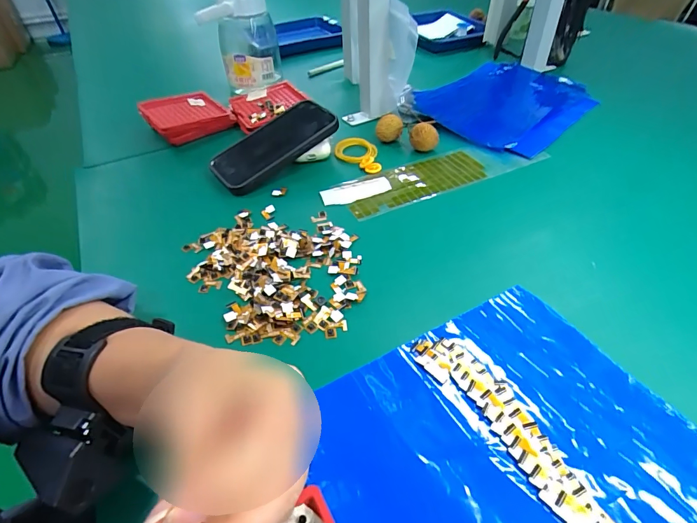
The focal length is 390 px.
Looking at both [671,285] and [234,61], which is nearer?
[671,285]

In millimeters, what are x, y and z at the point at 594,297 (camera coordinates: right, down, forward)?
(213, 31, 334)

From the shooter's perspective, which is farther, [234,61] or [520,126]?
[234,61]

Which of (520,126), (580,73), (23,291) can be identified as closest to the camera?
(23,291)

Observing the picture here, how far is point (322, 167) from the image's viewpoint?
1.636 feet

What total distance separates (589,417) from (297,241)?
27.1 centimetres

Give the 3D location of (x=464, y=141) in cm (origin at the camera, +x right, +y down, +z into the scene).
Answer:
(15.8, -16.3, 52.6)

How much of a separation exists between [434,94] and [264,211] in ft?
1.11

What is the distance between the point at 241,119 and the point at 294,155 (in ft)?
0.47

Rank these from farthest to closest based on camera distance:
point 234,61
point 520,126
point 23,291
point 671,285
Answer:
point 234,61 > point 520,126 > point 671,285 > point 23,291

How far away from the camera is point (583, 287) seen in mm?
342

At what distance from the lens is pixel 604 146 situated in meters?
0.52

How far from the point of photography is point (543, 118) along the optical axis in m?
0.54

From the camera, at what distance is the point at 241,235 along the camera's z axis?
38.9 cm

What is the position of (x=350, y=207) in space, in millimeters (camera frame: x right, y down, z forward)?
(2, -60, 426)

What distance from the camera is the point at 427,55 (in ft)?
2.56

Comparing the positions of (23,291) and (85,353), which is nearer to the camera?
(85,353)

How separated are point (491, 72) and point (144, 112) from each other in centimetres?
56.8

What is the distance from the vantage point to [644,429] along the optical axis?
24.6 centimetres

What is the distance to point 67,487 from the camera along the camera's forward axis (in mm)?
195

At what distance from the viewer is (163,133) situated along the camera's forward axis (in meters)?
0.50

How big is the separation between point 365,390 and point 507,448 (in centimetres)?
9.6

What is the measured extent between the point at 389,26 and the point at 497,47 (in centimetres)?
30.3
